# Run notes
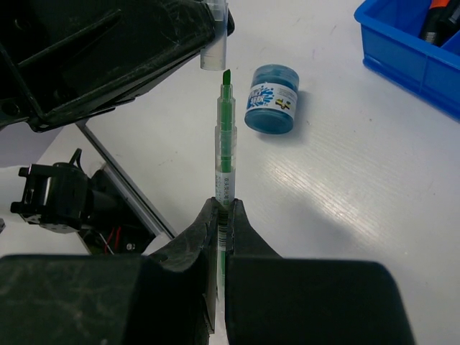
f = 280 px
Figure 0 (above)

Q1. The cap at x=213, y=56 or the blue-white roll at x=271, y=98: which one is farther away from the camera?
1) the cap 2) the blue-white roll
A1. 2)

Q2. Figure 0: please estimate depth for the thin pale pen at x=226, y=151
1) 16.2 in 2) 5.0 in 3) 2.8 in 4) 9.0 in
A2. 2)

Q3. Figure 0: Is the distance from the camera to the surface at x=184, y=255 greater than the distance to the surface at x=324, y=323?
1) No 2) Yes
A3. 2)

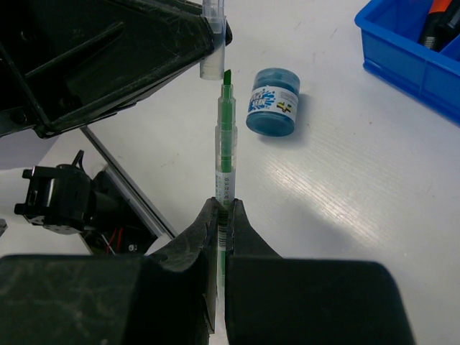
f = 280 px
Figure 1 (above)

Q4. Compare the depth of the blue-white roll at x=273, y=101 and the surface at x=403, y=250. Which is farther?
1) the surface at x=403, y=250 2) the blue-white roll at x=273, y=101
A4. 2)

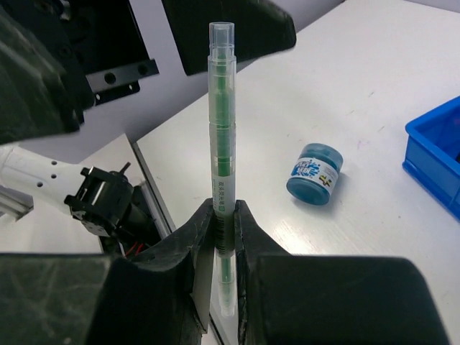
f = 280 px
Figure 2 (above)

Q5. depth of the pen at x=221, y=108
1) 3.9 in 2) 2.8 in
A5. 1)

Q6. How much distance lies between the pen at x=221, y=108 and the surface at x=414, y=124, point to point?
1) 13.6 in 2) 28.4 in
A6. 1)

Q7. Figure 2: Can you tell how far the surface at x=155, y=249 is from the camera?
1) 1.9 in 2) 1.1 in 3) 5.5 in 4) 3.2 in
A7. 4)

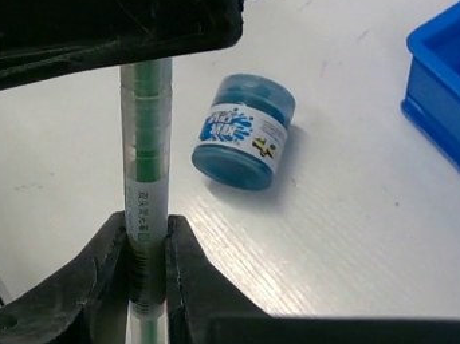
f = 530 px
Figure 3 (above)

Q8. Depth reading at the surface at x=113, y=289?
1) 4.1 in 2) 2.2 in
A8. 1)

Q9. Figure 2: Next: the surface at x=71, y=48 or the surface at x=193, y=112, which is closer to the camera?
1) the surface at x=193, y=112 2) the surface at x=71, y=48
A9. 2)

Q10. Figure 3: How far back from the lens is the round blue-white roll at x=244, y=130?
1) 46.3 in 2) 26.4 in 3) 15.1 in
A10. 3)

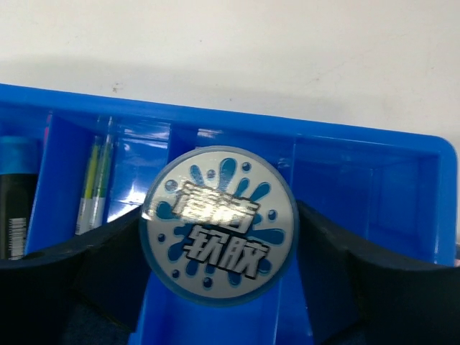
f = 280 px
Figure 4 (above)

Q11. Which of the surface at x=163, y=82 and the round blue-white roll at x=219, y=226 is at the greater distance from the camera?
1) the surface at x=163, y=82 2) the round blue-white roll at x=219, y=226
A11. 1)

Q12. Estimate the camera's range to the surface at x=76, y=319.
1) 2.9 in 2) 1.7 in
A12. 1)

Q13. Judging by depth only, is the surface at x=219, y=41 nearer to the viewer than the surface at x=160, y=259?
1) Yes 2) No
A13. 2)

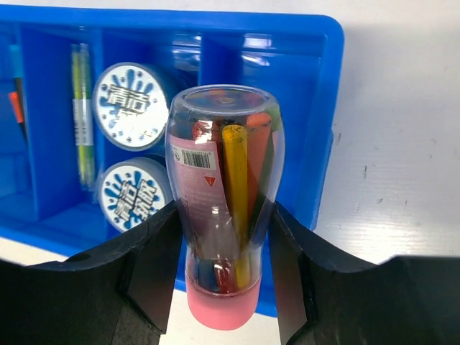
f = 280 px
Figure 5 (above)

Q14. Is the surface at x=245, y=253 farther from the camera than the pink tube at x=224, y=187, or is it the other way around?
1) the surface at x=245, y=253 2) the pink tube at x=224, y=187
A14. 1)

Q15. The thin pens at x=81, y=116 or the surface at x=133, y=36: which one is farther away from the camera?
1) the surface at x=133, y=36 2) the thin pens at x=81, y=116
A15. 2)

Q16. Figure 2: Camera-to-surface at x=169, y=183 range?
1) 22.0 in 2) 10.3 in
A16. 1)

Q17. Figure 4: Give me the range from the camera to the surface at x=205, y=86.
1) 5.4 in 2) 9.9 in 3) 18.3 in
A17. 2)

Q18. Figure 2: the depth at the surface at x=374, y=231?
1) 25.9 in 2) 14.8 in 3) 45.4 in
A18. 2)

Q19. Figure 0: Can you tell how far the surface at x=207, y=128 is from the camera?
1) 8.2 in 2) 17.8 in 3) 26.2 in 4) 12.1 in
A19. 2)

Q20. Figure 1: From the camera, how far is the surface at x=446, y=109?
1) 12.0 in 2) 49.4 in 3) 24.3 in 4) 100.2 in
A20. 1)

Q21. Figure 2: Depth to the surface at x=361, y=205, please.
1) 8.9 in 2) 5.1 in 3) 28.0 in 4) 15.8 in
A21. 4)

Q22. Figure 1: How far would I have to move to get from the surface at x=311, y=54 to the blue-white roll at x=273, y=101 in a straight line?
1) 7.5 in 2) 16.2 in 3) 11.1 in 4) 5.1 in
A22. 4)

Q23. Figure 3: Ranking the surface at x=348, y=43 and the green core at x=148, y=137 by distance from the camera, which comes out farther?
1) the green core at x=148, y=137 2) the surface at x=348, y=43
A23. 2)

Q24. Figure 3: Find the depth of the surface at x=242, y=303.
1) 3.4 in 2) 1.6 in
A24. 1)

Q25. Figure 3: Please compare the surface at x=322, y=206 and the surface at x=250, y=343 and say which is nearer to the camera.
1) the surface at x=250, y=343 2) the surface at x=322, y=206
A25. 1)

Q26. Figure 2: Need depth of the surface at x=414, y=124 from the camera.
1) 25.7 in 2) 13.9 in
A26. 2)

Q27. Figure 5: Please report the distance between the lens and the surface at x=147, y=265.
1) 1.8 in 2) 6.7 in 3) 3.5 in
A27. 3)

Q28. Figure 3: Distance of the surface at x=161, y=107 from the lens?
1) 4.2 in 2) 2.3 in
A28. 1)

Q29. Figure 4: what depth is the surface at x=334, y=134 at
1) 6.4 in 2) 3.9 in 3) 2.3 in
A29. 1)

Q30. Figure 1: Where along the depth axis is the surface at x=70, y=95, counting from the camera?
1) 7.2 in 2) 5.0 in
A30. 2)

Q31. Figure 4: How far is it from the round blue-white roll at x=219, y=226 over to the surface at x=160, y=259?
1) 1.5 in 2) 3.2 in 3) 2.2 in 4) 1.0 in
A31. 4)

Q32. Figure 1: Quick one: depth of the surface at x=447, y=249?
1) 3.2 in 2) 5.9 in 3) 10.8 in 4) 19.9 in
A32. 3)

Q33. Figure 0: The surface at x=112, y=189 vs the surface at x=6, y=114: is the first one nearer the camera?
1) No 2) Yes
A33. 1)

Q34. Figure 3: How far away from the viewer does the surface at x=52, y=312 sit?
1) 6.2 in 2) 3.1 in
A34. 2)

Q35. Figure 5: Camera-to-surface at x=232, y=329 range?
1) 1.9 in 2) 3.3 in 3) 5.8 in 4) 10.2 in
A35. 3)

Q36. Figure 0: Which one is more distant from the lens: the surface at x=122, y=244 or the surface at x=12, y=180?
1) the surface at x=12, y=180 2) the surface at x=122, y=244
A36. 2)

